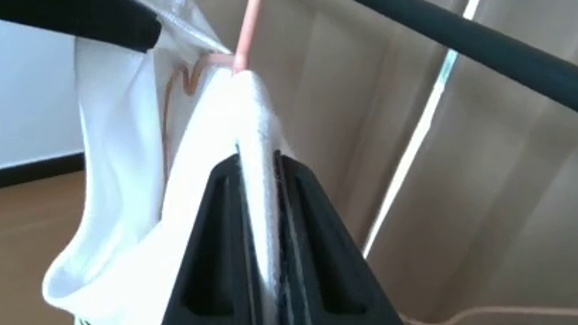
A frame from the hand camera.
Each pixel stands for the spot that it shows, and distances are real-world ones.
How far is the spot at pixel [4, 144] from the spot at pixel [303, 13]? 1.34 meters
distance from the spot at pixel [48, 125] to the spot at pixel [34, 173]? 0.22 meters
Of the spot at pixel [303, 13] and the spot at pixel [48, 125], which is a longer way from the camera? The spot at pixel [48, 125]
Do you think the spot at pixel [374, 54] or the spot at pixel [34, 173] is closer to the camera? The spot at pixel [374, 54]
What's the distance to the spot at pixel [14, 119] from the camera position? 1.60 meters
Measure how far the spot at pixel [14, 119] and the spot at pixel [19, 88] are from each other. 0.13 meters
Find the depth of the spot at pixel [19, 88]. 1.54 meters
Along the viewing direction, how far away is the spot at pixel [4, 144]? 1.62 meters
